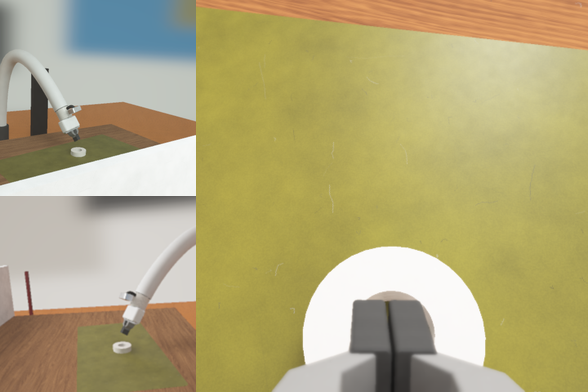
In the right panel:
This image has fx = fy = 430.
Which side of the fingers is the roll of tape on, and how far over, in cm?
right: 0.4
